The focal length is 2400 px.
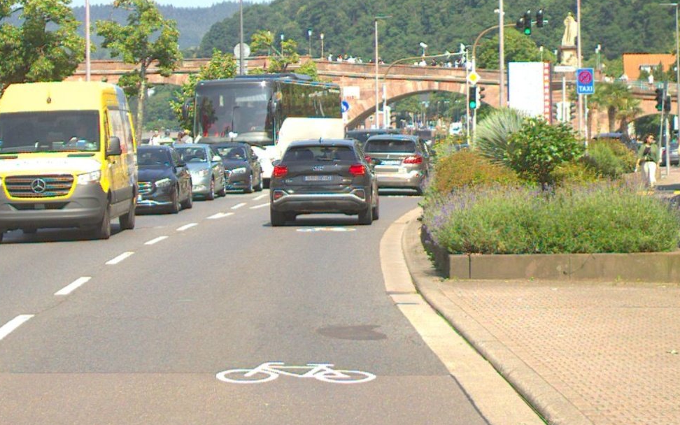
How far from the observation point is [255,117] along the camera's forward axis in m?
74.1

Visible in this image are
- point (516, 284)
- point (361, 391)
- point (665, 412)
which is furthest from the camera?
point (516, 284)

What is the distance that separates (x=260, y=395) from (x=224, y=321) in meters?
5.42

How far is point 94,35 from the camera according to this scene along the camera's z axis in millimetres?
66916

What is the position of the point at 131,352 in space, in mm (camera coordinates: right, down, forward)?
(-1456, 970, 16719)

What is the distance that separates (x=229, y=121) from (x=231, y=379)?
58.8 metres

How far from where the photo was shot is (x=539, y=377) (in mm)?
14786

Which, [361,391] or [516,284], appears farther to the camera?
[516,284]

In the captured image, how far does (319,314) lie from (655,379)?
6.35 meters

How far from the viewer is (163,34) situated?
258ft

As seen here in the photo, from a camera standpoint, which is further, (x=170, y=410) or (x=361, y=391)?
(x=361, y=391)

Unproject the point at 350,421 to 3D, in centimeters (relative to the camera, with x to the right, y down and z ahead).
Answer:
(5, 111, 1283)

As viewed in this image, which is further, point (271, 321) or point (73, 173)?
point (73, 173)

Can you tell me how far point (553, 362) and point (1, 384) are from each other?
3.62m

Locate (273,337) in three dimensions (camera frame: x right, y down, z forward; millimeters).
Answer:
(-498, 933, 18022)

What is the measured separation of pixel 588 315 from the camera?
19.7 m

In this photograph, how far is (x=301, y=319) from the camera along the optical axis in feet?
66.2

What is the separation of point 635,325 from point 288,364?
3.94m

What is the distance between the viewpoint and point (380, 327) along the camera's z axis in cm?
1937

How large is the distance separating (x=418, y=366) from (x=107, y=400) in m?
2.97

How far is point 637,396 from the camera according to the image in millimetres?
13720

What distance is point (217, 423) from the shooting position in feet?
41.5

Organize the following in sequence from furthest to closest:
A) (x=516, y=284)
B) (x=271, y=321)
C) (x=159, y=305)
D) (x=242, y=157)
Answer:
(x=242, y=157) > (x=516, y=284) > (x=159, y=305) > (x=271, y=321)
